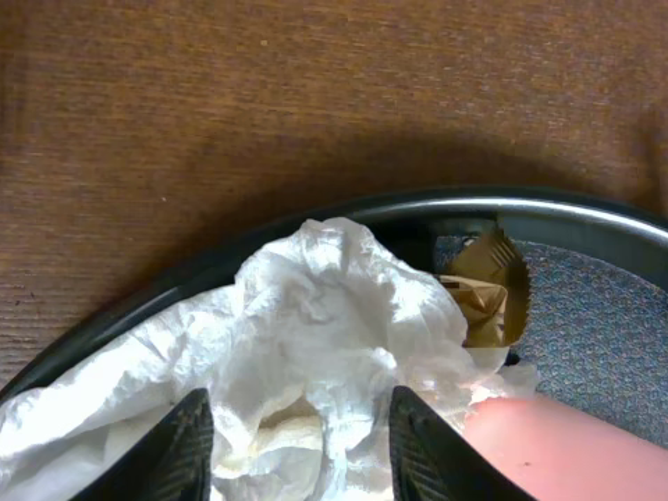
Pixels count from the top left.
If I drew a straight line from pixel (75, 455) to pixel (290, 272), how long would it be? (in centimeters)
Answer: Straight-line distance, pixel (75, 455) to pixel (290, 272): 7 cm.
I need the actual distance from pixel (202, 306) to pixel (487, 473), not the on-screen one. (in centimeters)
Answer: Pixel (202, 306) and pixel (487, 473) are 8 cm apart.
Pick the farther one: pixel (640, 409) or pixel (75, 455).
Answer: Given pixel (640, 409) and pixel (75, 455), the farther one from the lens is pixel (640, 409).
